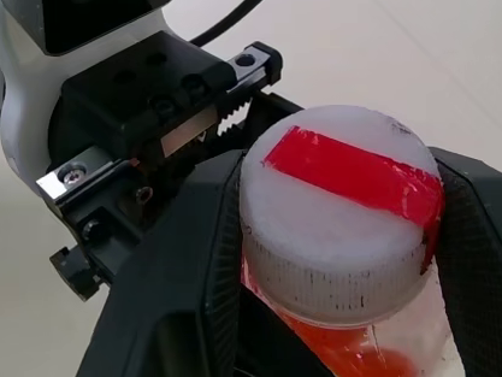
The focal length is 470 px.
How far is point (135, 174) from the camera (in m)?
0.123
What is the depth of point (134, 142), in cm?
11.8
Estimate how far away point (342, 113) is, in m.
0.096
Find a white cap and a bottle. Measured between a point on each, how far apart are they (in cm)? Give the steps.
White cap: pixel (335, 260), depth ≈ 7.6 cm
Bottle: pixel (343, 190), depth ≈ 8.3 cm
Offset across the image ≈ 1.1 cm
Depth offset = 8.3 − 7.6 = 0.7 cm
Total distance = √(offset across the image² + depth offset²) = √(1.1² + 0.7²) = 1.3 cm
